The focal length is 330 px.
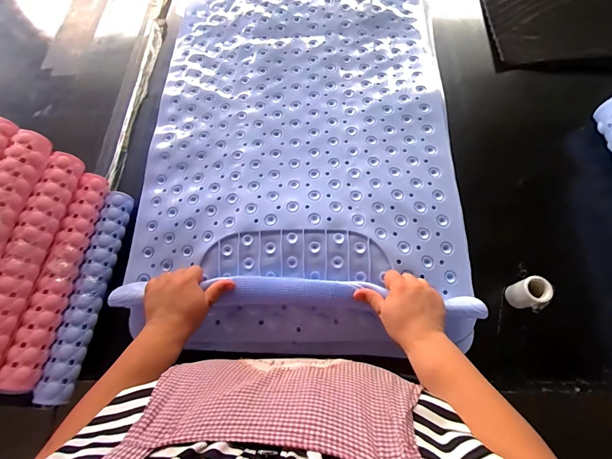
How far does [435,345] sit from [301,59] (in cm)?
64.2

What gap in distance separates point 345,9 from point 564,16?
53.2 centimetres

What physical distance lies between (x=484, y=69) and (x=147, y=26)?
87.8cm

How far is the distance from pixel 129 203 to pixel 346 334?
0.49m

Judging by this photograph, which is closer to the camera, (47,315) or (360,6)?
(47,315)

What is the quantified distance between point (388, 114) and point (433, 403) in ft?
1.76

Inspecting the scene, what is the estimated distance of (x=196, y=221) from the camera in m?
0.60

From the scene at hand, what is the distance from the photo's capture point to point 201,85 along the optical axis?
73.1cm

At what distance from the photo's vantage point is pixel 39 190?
561 mm

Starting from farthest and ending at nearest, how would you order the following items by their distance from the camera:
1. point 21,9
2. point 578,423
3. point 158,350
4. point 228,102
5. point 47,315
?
point 21,9, point 578,423, point 228,102, point 47,315, point 158,350

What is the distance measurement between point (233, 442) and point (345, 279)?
0.33 metres

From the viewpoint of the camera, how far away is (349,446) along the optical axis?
0.25 m

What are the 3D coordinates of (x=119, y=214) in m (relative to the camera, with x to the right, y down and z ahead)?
(-0.362, -0.029, 0.641)

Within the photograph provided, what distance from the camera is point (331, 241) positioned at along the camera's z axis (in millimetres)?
560

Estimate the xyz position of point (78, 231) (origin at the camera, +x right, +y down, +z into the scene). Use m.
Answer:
(-0.408, 0.004, 0.595)

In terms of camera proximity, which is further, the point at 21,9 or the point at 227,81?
the point at 21,9

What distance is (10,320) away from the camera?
0.51 m

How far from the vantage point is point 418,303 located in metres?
0.47

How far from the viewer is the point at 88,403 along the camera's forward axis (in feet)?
1.39

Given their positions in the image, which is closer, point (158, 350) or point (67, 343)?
point (158, 350)

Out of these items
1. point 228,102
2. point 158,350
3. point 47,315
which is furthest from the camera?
point 228,102

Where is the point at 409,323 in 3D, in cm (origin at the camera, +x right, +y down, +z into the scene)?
(14.2, 12.9, 45.6)

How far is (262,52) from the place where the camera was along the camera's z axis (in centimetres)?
74.7
